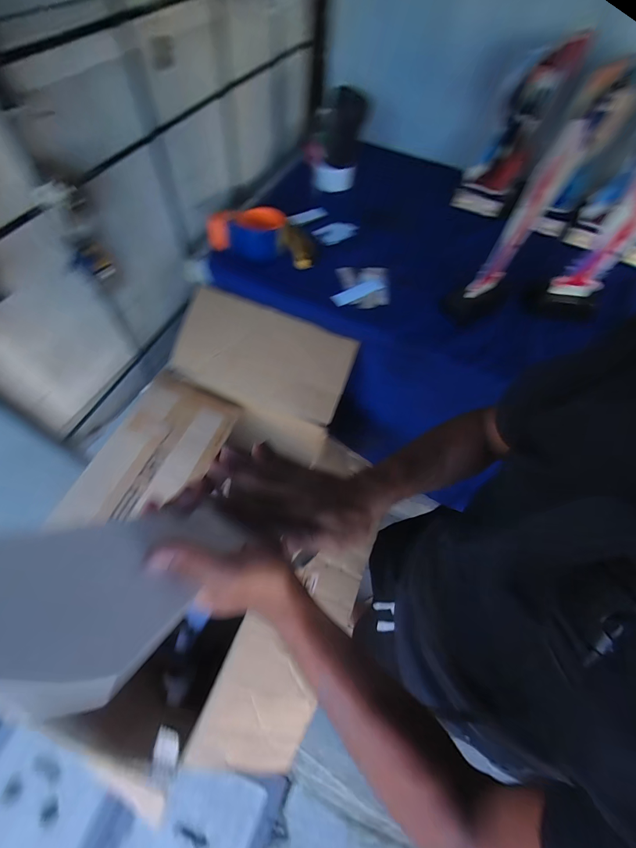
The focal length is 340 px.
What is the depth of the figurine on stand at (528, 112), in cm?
73.0
